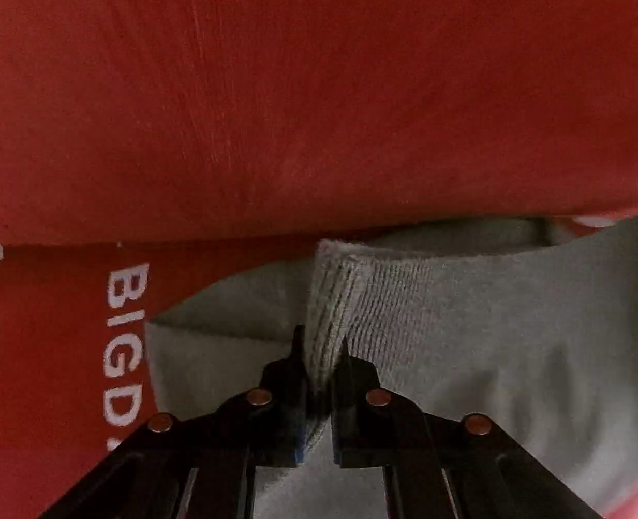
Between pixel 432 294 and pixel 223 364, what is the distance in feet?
0.418

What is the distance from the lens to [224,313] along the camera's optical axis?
185 millimetres

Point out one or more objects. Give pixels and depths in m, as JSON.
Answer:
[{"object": "small grey knit garment", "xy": [500, 364], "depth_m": 0.188}]

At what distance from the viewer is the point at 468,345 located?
187 mm

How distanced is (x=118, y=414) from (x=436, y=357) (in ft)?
0.722

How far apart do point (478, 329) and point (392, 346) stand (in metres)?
0.066

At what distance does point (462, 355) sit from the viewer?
0.186 meters

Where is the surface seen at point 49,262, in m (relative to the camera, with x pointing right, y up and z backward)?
(-0.229, -0.005, -0.201)

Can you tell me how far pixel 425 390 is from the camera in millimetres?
176

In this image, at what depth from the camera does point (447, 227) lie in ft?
0.631

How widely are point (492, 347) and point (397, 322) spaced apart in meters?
0.080

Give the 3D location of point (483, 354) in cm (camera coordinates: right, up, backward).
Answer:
(11.0, -6.4, -18.8)

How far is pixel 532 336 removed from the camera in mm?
191

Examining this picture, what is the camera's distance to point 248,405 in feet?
0.270

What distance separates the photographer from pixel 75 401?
174 millimetres
